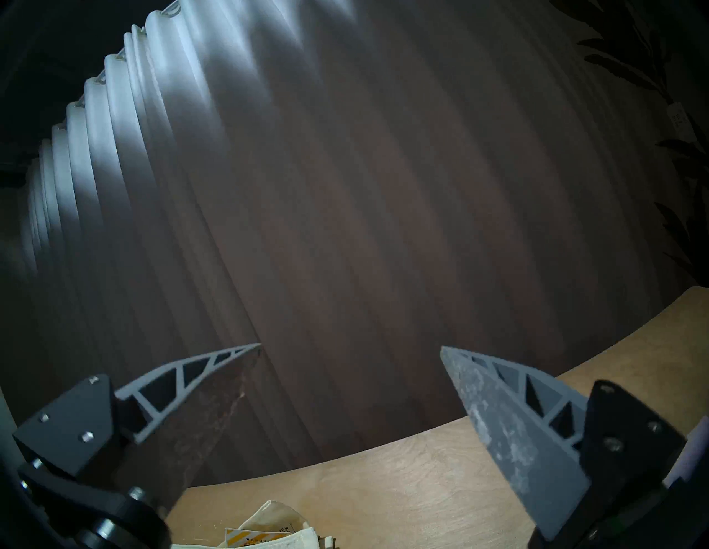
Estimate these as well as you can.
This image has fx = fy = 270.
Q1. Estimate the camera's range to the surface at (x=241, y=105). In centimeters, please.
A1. It's 100.4 centimeters away.

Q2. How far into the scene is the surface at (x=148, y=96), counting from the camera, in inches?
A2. Looks like 42.0 inches.

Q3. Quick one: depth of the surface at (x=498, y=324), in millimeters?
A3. Roughly 864 millimeters.

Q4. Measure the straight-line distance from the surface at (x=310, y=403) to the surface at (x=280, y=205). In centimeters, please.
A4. The distance is about 76.7 centimeters.

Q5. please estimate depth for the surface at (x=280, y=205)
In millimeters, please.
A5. Looks like 988 millimeters.

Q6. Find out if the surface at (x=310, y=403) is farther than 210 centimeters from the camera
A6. no

